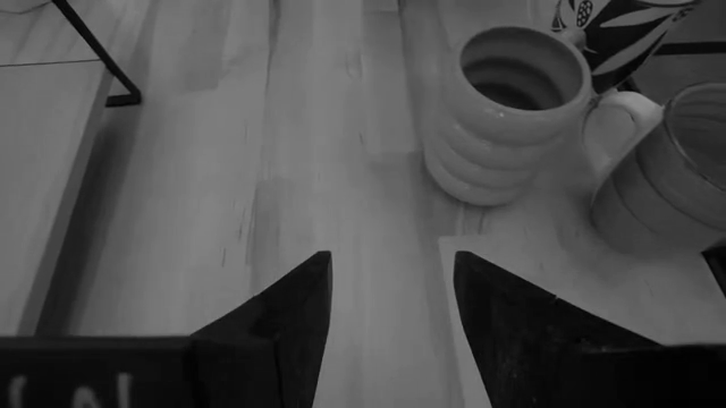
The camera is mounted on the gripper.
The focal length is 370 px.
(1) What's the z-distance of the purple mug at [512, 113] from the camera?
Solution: It's about 20.2 cm away.
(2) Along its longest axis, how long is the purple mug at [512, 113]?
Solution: It's about 12.3 cm long.
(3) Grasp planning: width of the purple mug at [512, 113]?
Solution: I'd put it at 7.9 cm.
